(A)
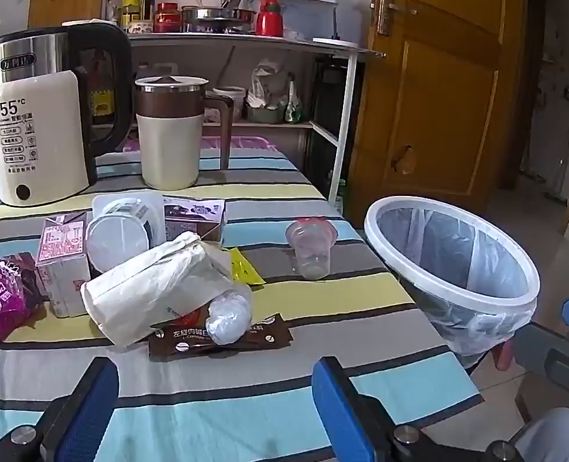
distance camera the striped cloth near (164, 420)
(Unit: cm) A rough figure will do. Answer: 17 centimeters.
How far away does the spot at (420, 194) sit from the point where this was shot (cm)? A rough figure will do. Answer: 150 centimeters.
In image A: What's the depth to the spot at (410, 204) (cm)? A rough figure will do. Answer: 51 centimeters.
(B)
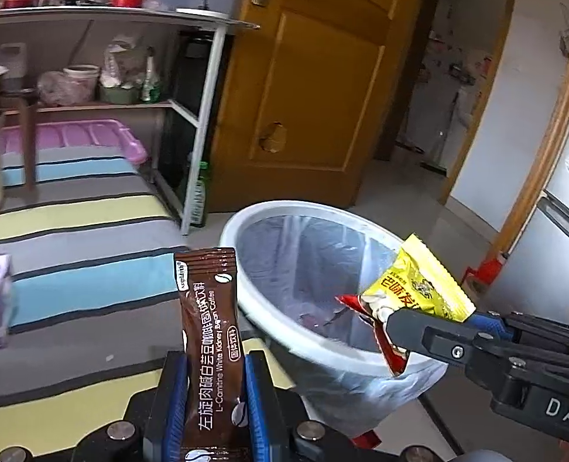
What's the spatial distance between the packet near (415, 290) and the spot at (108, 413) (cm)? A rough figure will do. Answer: 17 centimeters.
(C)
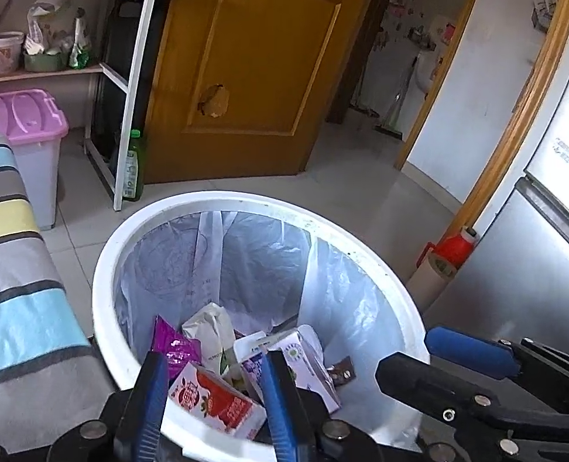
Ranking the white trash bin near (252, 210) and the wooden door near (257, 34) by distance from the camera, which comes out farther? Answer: The wooden door.
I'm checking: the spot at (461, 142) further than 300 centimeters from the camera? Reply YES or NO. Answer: NO.
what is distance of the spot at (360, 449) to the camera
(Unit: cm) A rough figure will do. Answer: 7 centimeters.
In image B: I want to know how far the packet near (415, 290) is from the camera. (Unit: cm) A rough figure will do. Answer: 17 centimeters.
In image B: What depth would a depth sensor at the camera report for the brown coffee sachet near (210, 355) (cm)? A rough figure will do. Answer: 12 centimeters.
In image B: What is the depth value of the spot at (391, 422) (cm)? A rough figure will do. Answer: 80 centimeters.
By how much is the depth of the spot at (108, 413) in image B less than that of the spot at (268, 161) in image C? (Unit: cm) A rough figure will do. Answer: 137 centimeters.
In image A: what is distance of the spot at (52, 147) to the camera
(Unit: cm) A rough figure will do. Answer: 35 centimeters.
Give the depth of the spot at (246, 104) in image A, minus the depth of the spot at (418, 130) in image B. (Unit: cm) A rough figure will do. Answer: -190 centimeters.
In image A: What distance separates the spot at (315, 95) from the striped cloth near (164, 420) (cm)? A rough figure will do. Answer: 142 centimeters.
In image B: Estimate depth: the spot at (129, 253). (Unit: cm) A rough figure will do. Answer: 27 centimeters.
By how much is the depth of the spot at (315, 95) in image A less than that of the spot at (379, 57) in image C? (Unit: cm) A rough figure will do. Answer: 148 centimeters.
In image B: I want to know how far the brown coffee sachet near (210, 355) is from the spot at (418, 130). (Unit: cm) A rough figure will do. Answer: 354 centimeters.
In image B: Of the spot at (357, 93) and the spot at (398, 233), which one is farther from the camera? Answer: The spot at (398, 233).
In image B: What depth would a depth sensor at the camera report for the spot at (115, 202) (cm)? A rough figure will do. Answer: 33 centimeters.
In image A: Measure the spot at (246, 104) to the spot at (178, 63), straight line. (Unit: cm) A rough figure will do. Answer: 32 centimeters.
